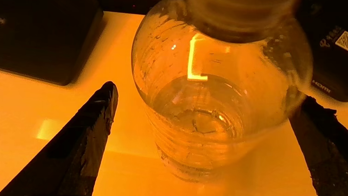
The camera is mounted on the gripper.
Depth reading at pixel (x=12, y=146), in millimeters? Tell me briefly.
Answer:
Approximately 221 millimetres.
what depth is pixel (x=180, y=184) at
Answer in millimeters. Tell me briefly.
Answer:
Estimated at 195 millimetres.
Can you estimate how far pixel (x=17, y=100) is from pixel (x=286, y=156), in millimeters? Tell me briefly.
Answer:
Straight line: 272 millimetres.
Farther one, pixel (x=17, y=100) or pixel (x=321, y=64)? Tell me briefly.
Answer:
Pixel (x=17, y=100), I'd say.
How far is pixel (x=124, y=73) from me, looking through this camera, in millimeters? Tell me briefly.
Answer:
Maybe 242 millimetres.
